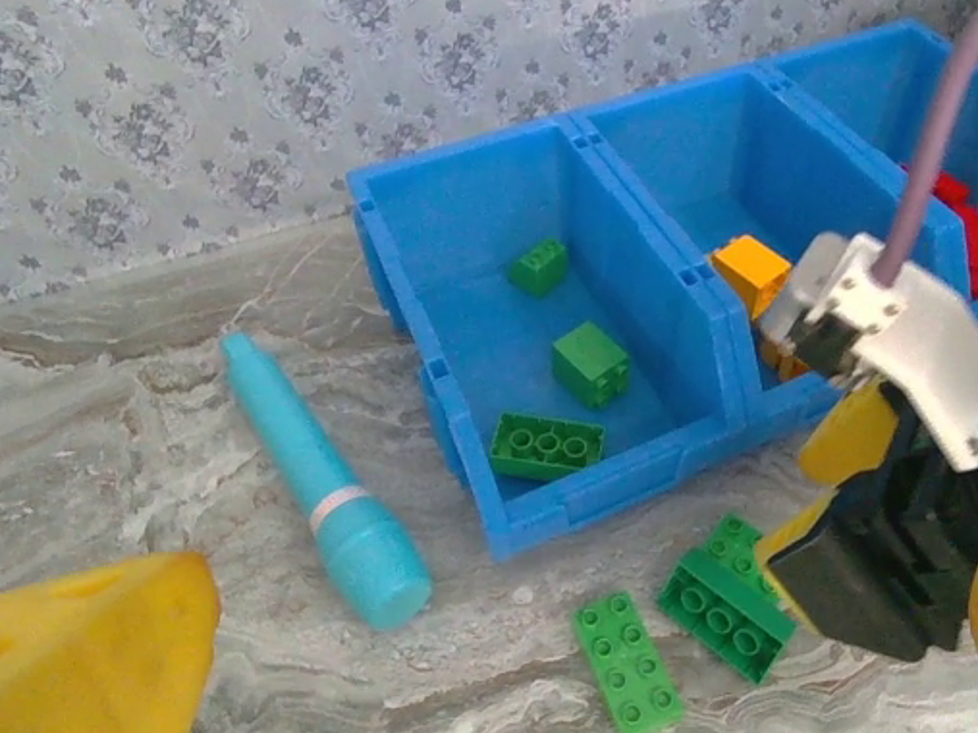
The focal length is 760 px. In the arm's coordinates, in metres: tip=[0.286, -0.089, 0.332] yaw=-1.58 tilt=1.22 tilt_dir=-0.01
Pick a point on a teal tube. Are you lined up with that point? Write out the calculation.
Teal tube: at (373, 564)
Where the gripper would land if lowered straight down: below the picture
Gap right in the picture ≈ -0.109 m
Gap up in the picture ≈ 0.129 m
Picture right, in the arm's axes = (cos(yaw), sin(yaw)) = (cos(-1.58), sin(-1.58)) = (-0.009, -1.000)
Picture up, in the arm's axes = (-sin(yaw), cos(yaw)) = (1.000, -0.009)
Move = gap right · picture right + gap up · picture up = -0.109 · (-0.009, -1.000) + 0.129 · (1.000, -0.009) = (0.130, 0.108) m
New position = tip + move = (0.286, -0.089) + (0.130, 0.108) = (0.416, 0.019) m
Length of the move = √(0.130² + 0.108²) = 0.169 m
Lined up (within 0.02 m)? 0.169 ≥ 0.02, so no
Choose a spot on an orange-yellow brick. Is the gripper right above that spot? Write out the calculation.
Orange-yellow brick: at (755, 271)
Where the gripper would land if lowered straight down: below the picture
Gap right in the picture ≈ 0.102 m
Gap up in the picture ≈ 0.310 m
Picture right, in the arm's axes = (cos(yaw), sin(yaw)) = (cos(-1.58), sin(-1.58)) = (-0.009, -1.000)
Picture up, in the arm's axes = (-sin(yaw), cos(yaw)) = (1.000, -0.009)
Move = gap right · picture right + gap up · picture up = 0.102 · (-0.009, -1.000) + 0.310 · (1.000, -0.009) = (0.309, -0.105) m
New position = tip + move = (0.286, -0.089) + (0.309, -0.105) = (0.595, -0.194) m
Length of the move = √(0.309² + (-0.105)²) = 0.326 m
Lined up (within 0.02 m)? 0.326 ≥ 0.02, so no
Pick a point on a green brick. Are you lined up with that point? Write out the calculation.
Green brick: at (635, 685)
Where the gripper would land if lowered straight down: below the picture
Gap right in the picture ≈ 0.020 m
Gap up in the picture ≈ 0.082 m
Picture right, in the arm's axes = (cos(yaw), sin(yaw)) = (cos(-1.58), sin(-1.58)) = (-0.009, -1.000)
Picture up, in the arm's axes = (-sin(yaw), cos(yaw)) = (1.000, -0.009)
Move = gap right · picture right + gap up · picture up = 0.020 · (-0.009, -1.000) + 0.082 · (1.000, -0.009) = (0.082, -0.021) m
New position = tip + move = (0.286, -0.089) + (0.082, -0.021) = (0.368, -0.110) m
Length of the move = √(0.082² + (-0.021)²) = 0.085 m
Lined up (within 0.02 m)? 0.085 ≥ 0.02, so no
